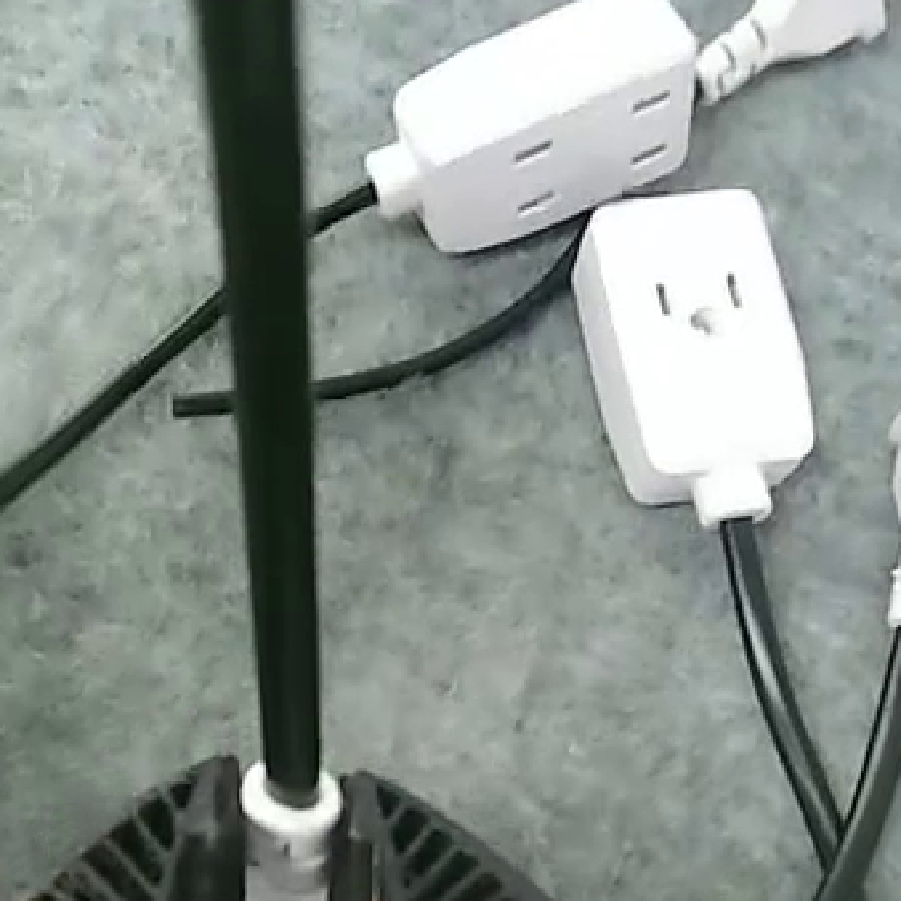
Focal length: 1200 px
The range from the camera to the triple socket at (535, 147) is 8.0 in.
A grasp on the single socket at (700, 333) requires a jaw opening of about 1.3 in.
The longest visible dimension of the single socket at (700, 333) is 2.2 in.
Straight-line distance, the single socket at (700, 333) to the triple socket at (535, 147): 1.7 in.
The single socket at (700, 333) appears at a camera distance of 8.0 in.
